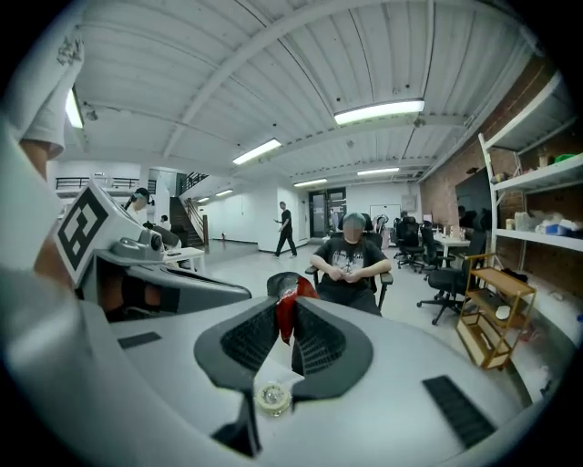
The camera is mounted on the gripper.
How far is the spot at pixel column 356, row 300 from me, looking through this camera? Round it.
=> 0.8 m
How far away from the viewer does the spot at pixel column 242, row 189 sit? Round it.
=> 5.2 m
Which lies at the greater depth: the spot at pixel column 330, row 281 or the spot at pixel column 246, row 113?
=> The spot at pixel column 246, row 113
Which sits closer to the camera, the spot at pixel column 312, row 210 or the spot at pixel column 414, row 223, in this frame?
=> The spot at pixel column 414, row 223
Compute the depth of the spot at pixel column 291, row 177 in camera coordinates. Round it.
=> 5.0 m
